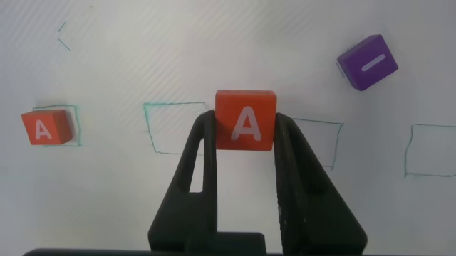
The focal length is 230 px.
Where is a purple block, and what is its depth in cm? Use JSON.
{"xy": [366, 62], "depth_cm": 16.8}
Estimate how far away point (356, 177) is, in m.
0.214
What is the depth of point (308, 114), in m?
0.198
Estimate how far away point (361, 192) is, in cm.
21.9
